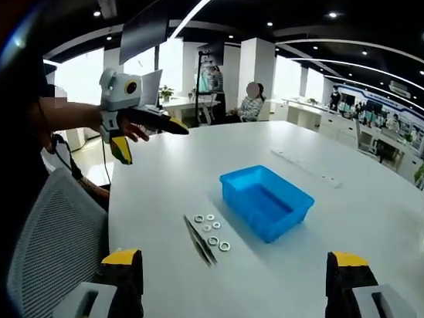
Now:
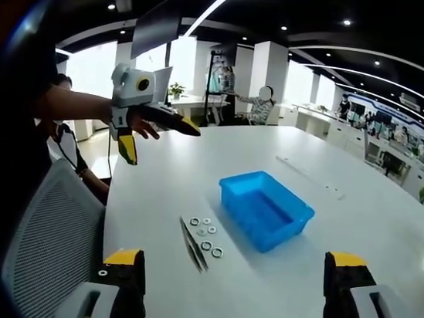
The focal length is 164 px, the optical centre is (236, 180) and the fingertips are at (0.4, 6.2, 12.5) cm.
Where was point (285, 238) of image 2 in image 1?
[288, 227]
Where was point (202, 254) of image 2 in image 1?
[209, 249]
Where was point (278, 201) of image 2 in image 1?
[278, 193]
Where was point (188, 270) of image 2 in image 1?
[195, 266]
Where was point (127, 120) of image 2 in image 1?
[117, 122]
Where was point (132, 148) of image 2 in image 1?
[126, 148]
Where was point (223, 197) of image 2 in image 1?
[224, 193]
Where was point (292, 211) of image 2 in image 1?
[292, 202]
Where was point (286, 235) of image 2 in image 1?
[289, 225]
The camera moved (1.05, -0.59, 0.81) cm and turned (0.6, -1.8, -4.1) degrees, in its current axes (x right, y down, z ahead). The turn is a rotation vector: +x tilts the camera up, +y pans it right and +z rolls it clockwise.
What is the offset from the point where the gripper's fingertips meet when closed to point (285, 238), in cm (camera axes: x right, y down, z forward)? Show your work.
Same point in image 1: (288, 227)
Lens distortion: small
Without the rotation = (288, 227) rotated by (-0.6, 1.8, 4.1) degrees = (290, 233)
Shift in x = 290 - 285 = 5 px, too small to triangulate
Depth: about 26.2 cm
Right of the camera: about 8.5 cm
Down from the camera: about 10.0 cm
From the fingertips = (right, down, depth) - fingertips = (8.5, 10.0, 26.2) - (0.4, 6.2, 12.5) = (8.1, 3.8, 13.7) cm
Between the fingers? no
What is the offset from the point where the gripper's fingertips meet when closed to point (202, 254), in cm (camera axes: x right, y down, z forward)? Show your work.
Same point in image 1: (209, 249)
Lens distortion: small
Without the rotation = (209, 249) rotated by (-0.6, 1.8, 4.1) degrees = (209, 249)
Shift in x = 209 - 202 = 7 px, too small to triangulate
Depth: about 23.8 cm
Right of the camera: about -5.5 cm
Down from the camera: about 11.9 cm
From the fingertips = (right, down, depth) - fingertips = (-5.5, 11.9, 23.8) - (0.4, 6.2, 12.5) = (-5.9, 5.7, 11.3) cm
Between the fingers? no
